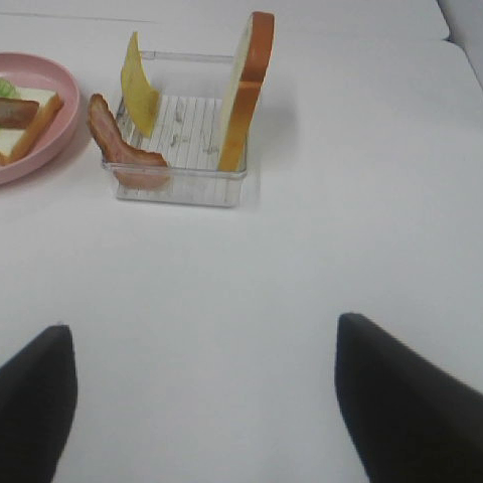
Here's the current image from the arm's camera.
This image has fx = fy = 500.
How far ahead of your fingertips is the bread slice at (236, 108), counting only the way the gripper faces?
Approximately 344 millimetres
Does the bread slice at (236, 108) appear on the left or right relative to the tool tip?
Right
